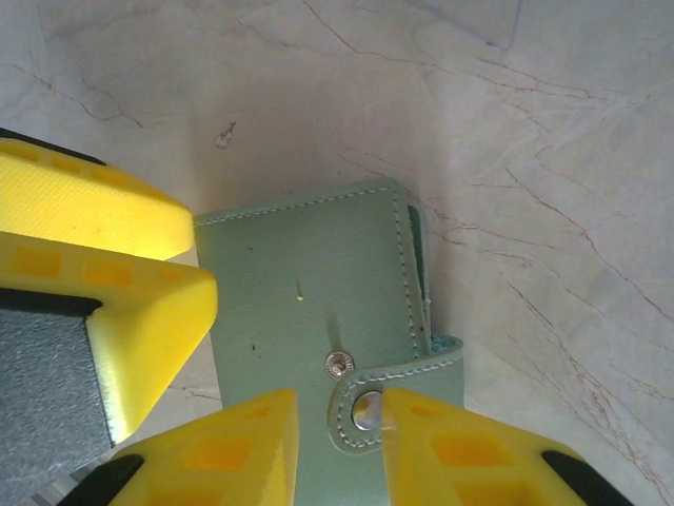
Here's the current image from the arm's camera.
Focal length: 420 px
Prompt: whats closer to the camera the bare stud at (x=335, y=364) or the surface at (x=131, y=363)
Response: surface at (x=131, y=363)

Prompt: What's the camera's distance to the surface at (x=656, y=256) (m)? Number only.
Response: 0.108

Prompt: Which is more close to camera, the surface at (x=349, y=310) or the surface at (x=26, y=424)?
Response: surface at (x=26, y=424)

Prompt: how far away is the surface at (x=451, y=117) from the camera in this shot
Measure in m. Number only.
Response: 0.121

